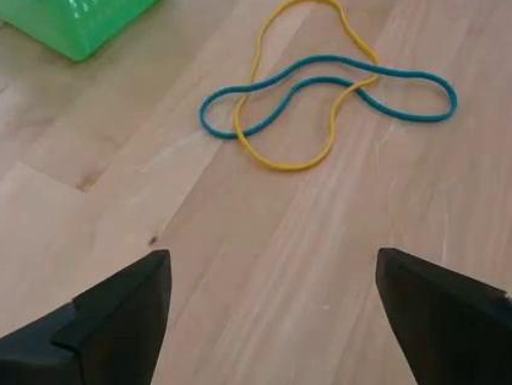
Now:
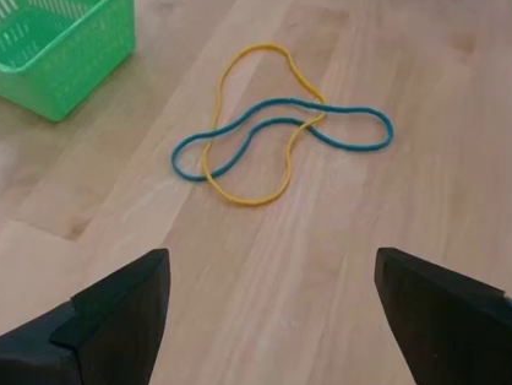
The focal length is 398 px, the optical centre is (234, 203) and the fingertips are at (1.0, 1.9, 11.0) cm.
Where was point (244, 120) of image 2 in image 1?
[285, 76]
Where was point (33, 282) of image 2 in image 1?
[36, 232]
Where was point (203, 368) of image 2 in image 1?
[217, 347]
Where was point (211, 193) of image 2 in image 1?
[241, 153]
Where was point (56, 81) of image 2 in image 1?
[79, 12]
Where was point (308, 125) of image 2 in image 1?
[356, 88]
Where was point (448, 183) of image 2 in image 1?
out of view
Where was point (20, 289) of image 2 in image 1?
[21, 239]
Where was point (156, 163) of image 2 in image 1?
[183, 115]
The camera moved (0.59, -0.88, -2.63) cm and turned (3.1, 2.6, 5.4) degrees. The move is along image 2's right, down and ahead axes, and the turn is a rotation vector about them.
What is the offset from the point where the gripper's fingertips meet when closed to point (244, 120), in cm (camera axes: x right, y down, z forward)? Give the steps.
In image 1: (285, 76)
Lens distortion: small
With the camera's turn undone = (285, 76) rotated by (-3.1, -2.6, -5.4) degrees = (255, 96)
Disparity in y = 96 - 120 = -24 px
Pixels from centre = 96 - 203 = -107 px
Depth = (focal length × move down - pixels from centre × move ahead) / disparity = (398 × (-0.88) - (-107) × (-2.63)) / (-24) = (-350.24 - 281.41) / (-24) = -631.65 / (-24) = 26.3 cm
Right of the camera = (x - centre x) × depth / focal length = (244 - 234) × 26.3 / 398 = 0.7 cm
Down from the camera = (y - centre y) × depth / focal length = (120 - 203) × 26.3 / 398 = -5.5 cm
Offset = (right, down, depth) - fingertips = (0.7, -5.5, 26.3) - (1.0, 1.9, 11.0) = (-0.3, -7.4, 15.3) cm
Is that point where the fingertips would close? no
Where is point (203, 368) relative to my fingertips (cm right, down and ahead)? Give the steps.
In image 1: (217, 347)
Lens distortion: small
With the camera's turn undone = (217, 347) rotated by (-3.1, -2.6, -5.4) degrees = (213, 374)
Disparity in x = 213 - 203 = 10 px
Pixels from centre = 213 - 234 = -21 px
Depth = (focal length × move right - pixels from centre × move ahead) / disparity = (398 × 0.59 - (-21) × (-2.63)) / 10 = (234.82 - 55.23) / 10 = 179.59 / 10 = 18.0 cm
Right of the camera = (x - centre x) × depth / focal length = (203 - 234) × 18.0 / 398 = -1.4 cm
Down from the camera = (y - centre y) × depth / focal length = (368 - 203) × 18.0 / 398 = 7.5 cm
Offset = (right, down, depth) - fingertips = (-1.4, 7.5, 18.0) - (1.0, 1.9, 11.0) = (-2.4, 5.6, 7.0) cm
Is that point where the fingertips would close? no
